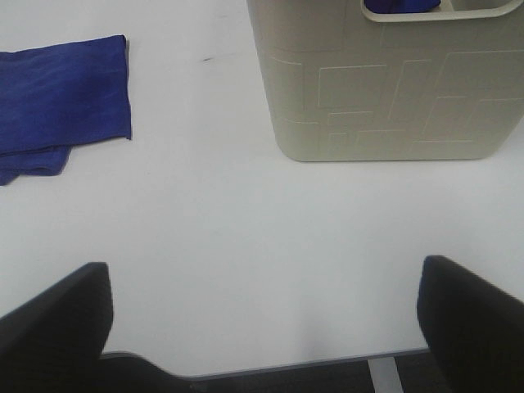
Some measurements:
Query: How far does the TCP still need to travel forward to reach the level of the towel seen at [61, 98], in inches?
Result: 14.7 inches
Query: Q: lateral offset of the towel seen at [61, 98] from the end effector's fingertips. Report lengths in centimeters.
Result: 21.9 centimeters to the left
